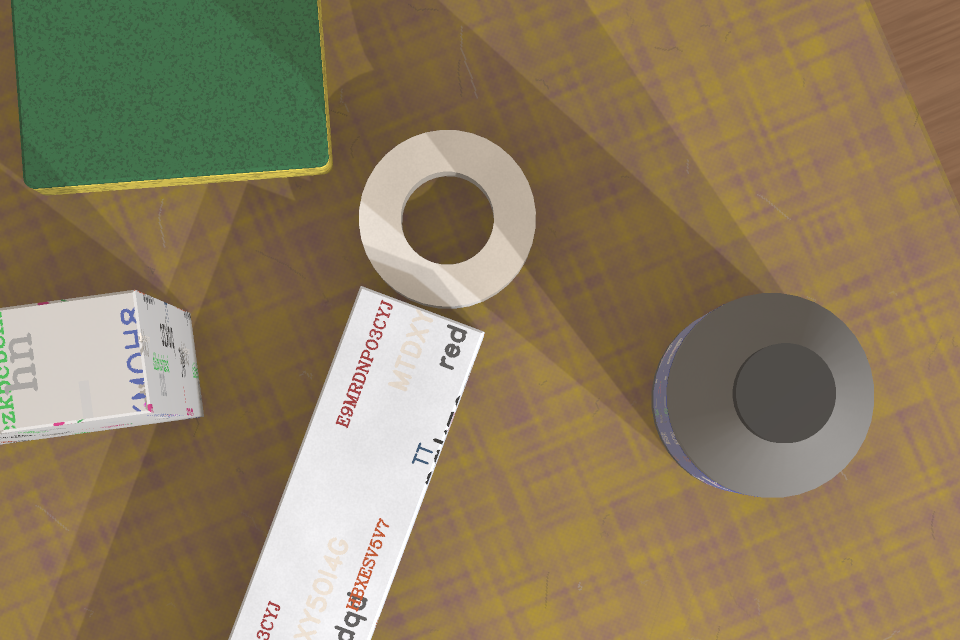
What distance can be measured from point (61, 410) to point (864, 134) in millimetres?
325

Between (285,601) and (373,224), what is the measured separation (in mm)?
132

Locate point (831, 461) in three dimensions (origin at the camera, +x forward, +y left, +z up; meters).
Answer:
(0.978, -0.109, -0.044)

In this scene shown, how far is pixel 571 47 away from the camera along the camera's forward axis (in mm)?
1098

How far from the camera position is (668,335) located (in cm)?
109.4

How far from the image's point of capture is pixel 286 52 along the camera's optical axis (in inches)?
41.83

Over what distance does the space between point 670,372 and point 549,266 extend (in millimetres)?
112

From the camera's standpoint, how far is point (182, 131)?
41.79 inches

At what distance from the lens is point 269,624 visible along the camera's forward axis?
1.052m

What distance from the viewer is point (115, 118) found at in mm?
1062

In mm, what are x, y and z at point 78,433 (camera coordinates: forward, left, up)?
(1086, 139, -39)

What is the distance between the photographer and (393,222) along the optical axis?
1.077 metres

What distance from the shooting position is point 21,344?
0.920 meters

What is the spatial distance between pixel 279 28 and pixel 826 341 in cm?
22.3

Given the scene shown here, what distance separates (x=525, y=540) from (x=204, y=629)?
115mm

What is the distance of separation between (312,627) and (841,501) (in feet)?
0.623

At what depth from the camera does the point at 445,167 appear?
3.534 feet

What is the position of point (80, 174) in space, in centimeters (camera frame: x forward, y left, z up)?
(106.1, 13.5, 4.9)
